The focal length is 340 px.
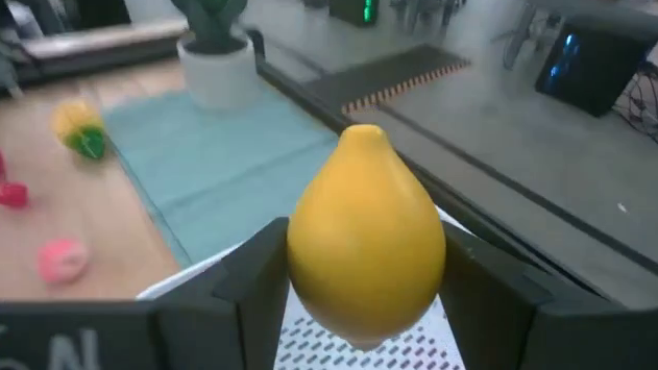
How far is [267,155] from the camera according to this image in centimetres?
39.7

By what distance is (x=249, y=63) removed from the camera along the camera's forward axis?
0.45m

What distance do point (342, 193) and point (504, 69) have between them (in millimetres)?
3109

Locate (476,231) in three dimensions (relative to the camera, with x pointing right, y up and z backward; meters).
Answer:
(0.142, -0.045, -0.327)

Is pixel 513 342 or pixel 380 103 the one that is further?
pixel 380 103

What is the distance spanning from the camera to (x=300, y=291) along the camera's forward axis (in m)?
0.09

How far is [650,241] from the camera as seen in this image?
1483 mm

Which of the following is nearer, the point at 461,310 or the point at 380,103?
the point at 461,310

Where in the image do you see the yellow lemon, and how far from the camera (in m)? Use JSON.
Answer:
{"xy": [366, 236], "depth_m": 0.081}

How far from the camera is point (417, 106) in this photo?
2184 millimetres

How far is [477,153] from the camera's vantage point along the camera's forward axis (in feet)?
6.12

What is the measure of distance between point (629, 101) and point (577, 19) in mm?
726

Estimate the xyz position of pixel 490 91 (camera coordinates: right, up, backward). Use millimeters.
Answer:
(1153, 670, -2404)

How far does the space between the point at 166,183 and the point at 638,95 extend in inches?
128.42

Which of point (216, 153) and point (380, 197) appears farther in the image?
point (216, 153)

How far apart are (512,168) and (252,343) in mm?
1994

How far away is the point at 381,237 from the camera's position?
81 mm

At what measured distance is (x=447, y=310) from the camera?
92mm
